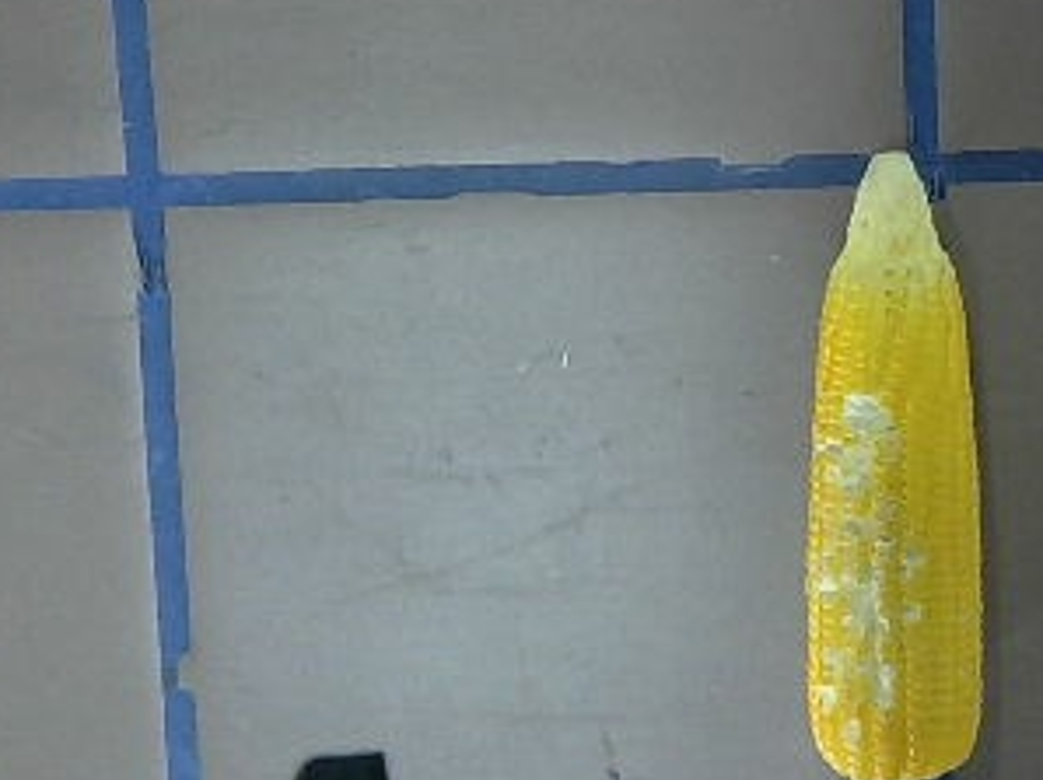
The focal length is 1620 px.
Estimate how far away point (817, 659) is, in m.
0.482
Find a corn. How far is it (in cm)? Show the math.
Position in the image: (897, 452)
Opposite edges: (813, 471), (974, 466)
Size in pixels = sqrt((974 - 813)^2 + (471 - 466)^2) = 161 px
True size ≈ 4.8 cm
Depth = focal length * true size / size in pixels = 1620 * 4.8 / 161 = 48.3 cm
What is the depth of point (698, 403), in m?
0.501
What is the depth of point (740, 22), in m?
0.486
